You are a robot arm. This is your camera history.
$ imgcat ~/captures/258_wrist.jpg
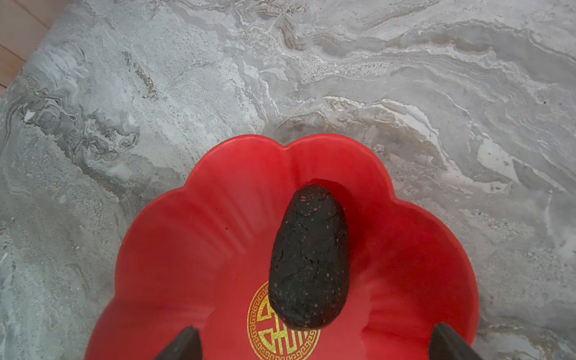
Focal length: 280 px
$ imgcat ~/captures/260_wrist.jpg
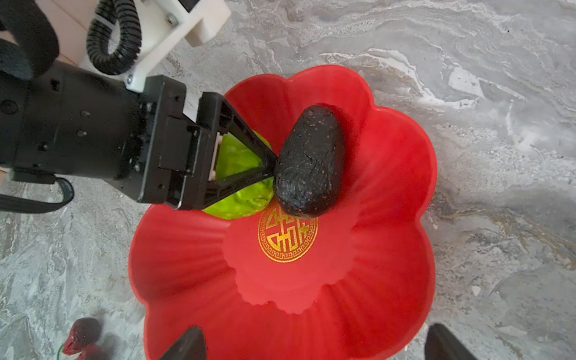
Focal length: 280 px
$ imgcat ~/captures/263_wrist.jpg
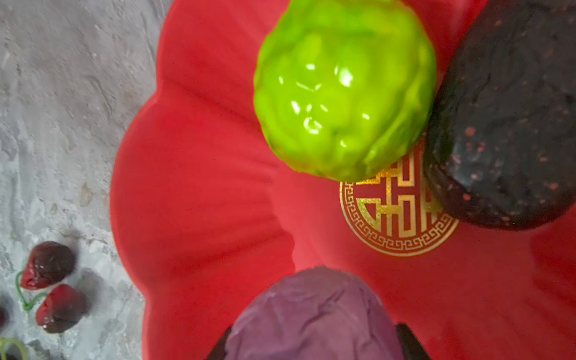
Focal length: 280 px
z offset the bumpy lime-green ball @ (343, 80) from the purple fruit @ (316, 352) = 2.1 centimeters.
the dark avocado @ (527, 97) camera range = 7.7 centimeters.
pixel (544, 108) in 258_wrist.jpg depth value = 20.3 centimeters.
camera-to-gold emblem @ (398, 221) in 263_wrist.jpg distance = 13.7 centimeters.
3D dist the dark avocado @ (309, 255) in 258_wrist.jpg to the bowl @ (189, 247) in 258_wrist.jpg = 12.0 centimeters.
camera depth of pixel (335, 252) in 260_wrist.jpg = 22.9 centimeters.
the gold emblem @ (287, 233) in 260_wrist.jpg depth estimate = 25.5 centimeters.
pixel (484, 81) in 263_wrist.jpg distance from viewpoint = 8.4 centimeters.
